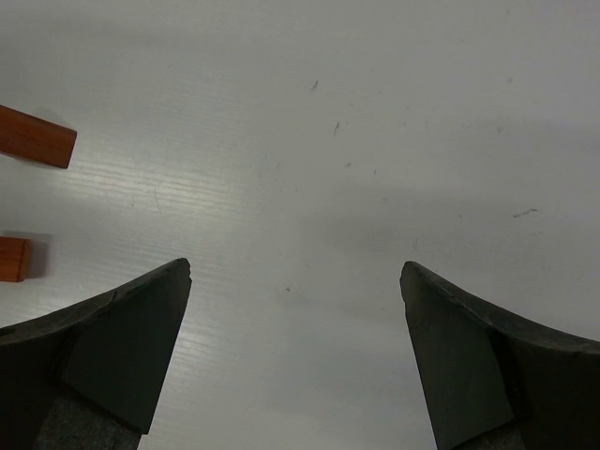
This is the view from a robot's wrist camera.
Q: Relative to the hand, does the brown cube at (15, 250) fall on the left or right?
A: Left.
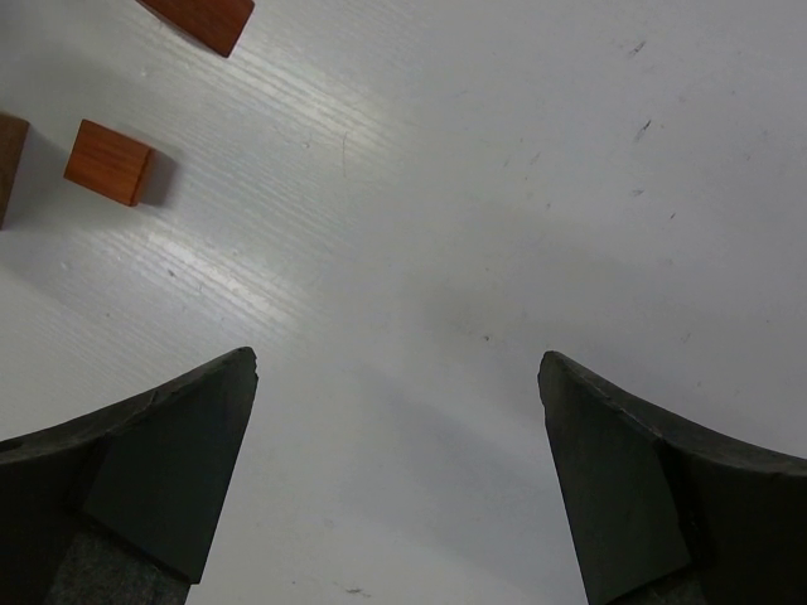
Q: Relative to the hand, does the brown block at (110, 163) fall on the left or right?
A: Left.
